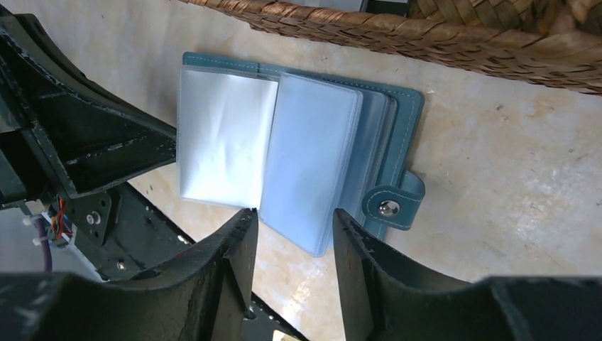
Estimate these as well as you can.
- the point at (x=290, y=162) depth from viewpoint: 183 mm.
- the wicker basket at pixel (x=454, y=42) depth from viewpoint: 94 mm.
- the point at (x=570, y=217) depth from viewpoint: 144 mm.
